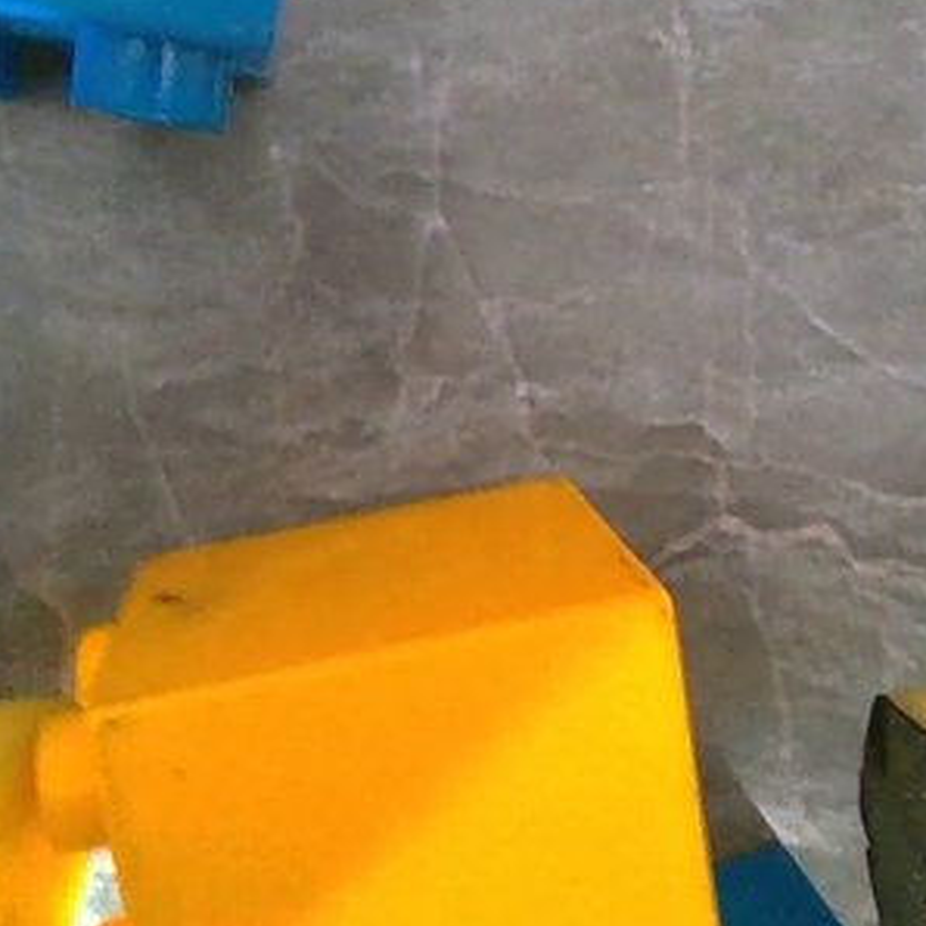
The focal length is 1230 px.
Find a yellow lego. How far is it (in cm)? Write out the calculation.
Position in the image: (380, 756)
Opposite edges: (65, 841), (692, 749)
Span in pixels = √((692 - 65)² + (841 - 749)²) = 634 px
Actual span ≈ 4.1 cm
Distance from the camera = focal length · actual span / span in pixels = 1230 · 4.1 / 634 = 8.0 cm
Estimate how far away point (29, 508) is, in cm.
10.5
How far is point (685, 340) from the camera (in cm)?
11.1
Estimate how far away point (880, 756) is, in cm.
8.7
